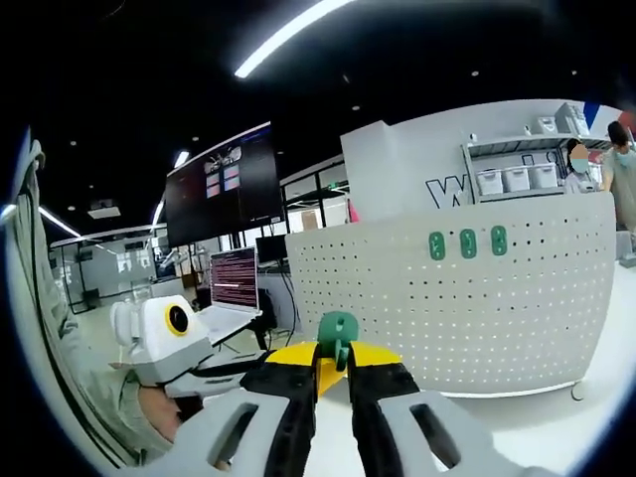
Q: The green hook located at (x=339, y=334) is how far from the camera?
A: 11.6 cm
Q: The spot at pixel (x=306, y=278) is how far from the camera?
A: 48.3 cm
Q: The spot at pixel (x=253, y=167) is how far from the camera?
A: 62.4 cm
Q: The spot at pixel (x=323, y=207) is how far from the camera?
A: 413.3 cm
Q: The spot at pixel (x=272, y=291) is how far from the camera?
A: 265.6 cm
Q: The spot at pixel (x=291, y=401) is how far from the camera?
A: 5.4 cm
